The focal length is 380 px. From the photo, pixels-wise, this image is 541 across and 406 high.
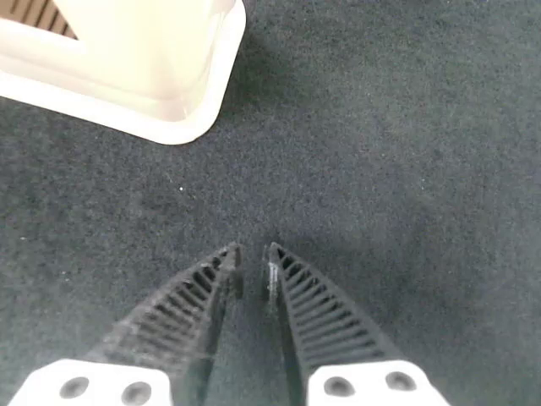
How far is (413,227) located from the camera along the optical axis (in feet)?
0.493

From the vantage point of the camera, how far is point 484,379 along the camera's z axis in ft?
0.479

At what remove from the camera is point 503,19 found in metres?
0.167

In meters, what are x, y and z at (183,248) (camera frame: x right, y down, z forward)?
(-0.029, 0.018, 0.138)

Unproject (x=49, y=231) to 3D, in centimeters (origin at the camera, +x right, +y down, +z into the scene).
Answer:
(-7.5, 1.1, 13.4)

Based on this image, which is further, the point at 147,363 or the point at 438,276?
the point at 438,276

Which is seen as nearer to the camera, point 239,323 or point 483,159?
point 239,323

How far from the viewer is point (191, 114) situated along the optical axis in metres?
0.142

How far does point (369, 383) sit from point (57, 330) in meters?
0.103

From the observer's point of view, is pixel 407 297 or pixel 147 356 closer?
pixel 147 356

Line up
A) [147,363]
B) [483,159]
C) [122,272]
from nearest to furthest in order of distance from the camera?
1. [147,363]
2. [122,272]
3. [483,159]

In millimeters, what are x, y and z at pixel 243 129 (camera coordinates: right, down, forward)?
(-9, -26, 147)

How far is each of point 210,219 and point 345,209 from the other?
0.169 feet

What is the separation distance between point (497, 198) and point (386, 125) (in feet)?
0.177

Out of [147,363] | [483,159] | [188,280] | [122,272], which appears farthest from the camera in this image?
[483,159]

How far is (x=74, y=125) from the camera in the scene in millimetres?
139

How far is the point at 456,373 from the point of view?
0.145 metres

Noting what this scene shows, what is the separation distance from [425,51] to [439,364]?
125 millimetres

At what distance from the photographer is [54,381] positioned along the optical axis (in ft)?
0.239

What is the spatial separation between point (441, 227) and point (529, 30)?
99 millimetres

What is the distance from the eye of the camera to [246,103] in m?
0.148

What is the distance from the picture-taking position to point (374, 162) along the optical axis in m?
0.152

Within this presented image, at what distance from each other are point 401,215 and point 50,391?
0.126 m
